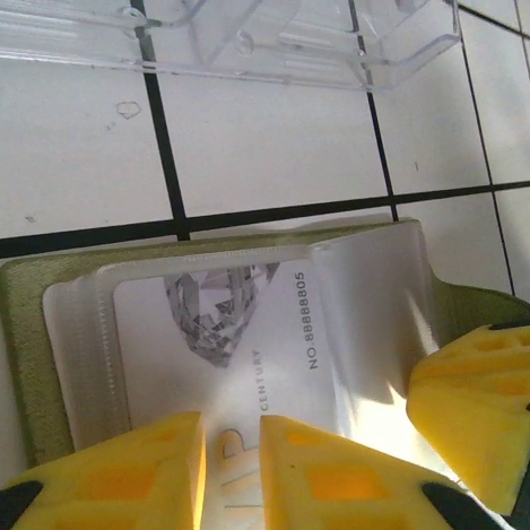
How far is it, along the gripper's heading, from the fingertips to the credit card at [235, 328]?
19 mm

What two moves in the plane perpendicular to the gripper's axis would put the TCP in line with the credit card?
right: 2 mm / up: 15 mm

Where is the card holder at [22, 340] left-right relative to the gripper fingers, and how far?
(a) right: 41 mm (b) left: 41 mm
b

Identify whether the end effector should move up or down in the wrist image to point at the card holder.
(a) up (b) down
a

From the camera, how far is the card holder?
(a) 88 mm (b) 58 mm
a

